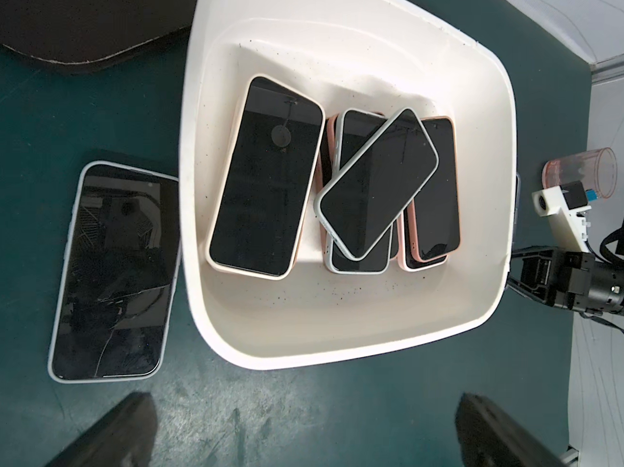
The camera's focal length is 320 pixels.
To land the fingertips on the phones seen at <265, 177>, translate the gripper 3.3cm to the left, 0.6cm up and 18.9cm forward.
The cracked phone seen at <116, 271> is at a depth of 24.1cm.
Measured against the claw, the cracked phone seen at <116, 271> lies left.
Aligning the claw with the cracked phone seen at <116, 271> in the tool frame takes 14.2cm to the left and 4.6cm down.
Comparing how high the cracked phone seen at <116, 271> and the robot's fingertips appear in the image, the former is higher.
